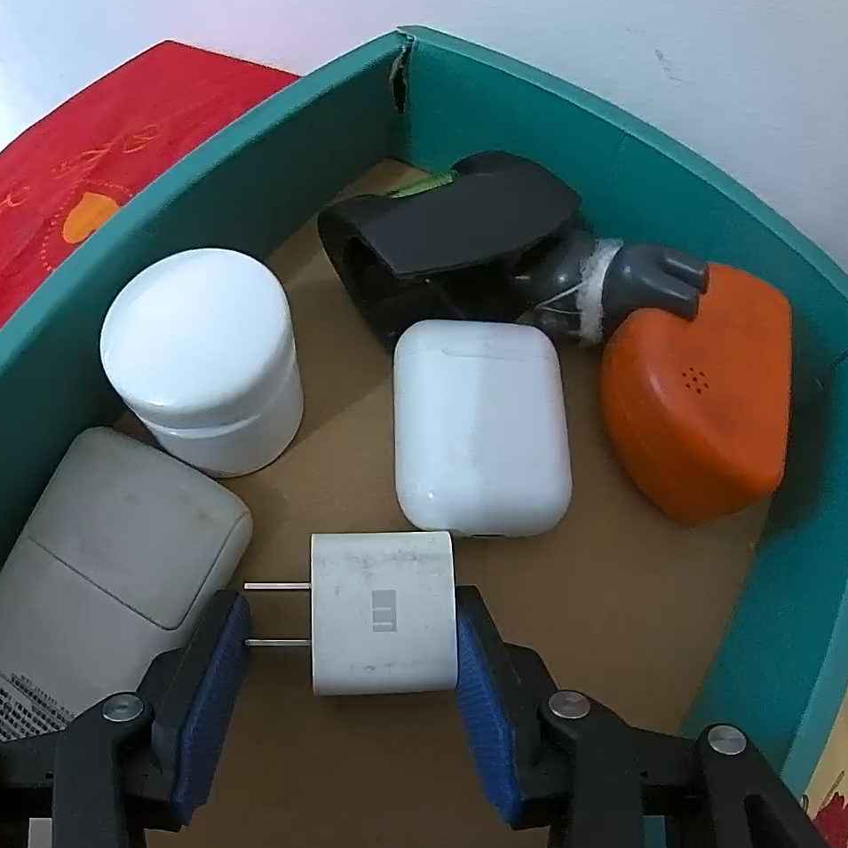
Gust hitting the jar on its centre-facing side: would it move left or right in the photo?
left

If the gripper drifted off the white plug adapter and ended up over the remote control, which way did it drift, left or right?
left

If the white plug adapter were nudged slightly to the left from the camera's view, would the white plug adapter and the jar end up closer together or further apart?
closer together

